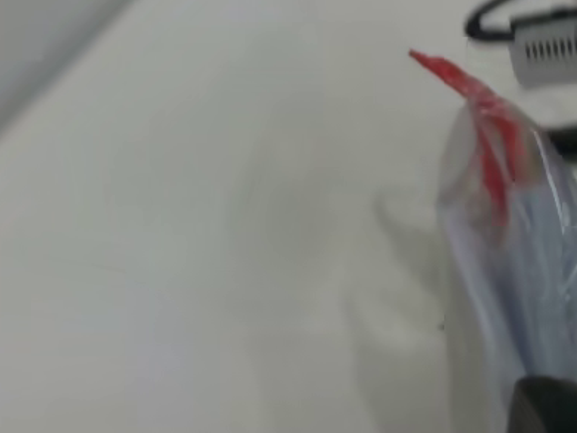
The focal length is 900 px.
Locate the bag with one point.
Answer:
(534, 256)

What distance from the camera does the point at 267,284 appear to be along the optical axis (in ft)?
1.325

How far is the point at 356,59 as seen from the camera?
57.6 centimetres

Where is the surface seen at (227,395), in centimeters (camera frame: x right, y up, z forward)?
(-2.4, -7.0, 35.1)

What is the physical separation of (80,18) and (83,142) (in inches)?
5.66

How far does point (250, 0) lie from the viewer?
61.5 centimetres

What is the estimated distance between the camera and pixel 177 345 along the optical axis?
36.7 cm

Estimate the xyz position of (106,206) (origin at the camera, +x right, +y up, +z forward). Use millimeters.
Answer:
(-87, 5, 428)

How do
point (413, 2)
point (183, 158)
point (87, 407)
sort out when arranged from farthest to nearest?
point (413, 2) → point (183, 158) → point (87, 407)

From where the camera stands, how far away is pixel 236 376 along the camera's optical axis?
0.360 m

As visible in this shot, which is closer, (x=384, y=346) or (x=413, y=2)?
(x=384, y=346)

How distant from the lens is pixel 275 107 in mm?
517

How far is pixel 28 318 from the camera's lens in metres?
0.364

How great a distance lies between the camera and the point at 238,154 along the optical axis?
47.6 centimetres

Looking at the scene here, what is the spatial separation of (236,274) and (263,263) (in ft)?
0.049

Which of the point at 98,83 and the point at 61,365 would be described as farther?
the point at 98,83

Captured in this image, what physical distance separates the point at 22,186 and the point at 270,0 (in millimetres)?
258

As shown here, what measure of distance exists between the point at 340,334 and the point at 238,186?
0.345 ft
